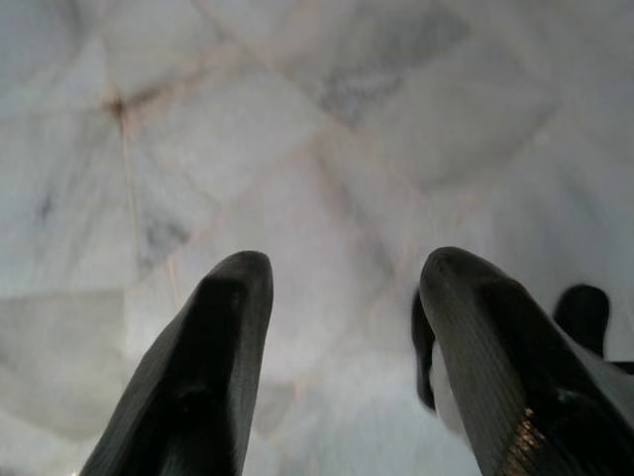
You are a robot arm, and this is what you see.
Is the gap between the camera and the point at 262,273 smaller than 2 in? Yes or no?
No
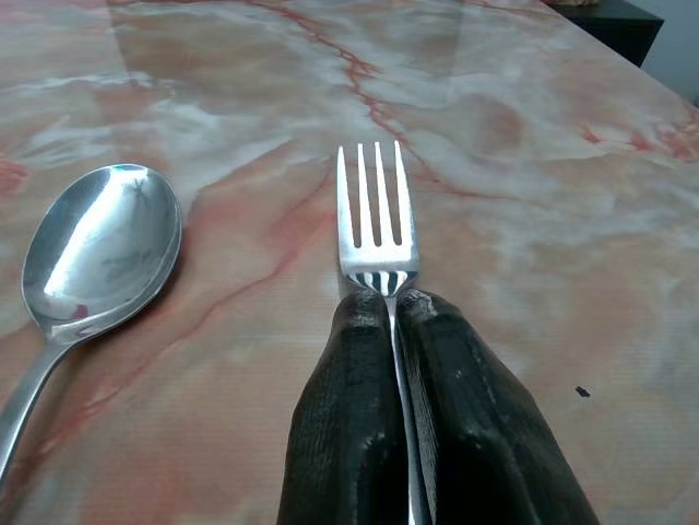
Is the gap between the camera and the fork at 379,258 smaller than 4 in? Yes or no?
No
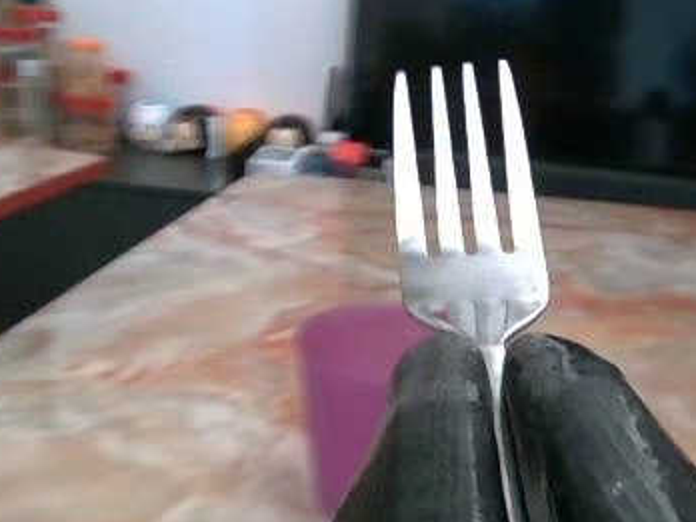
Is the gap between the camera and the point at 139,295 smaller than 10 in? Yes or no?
No
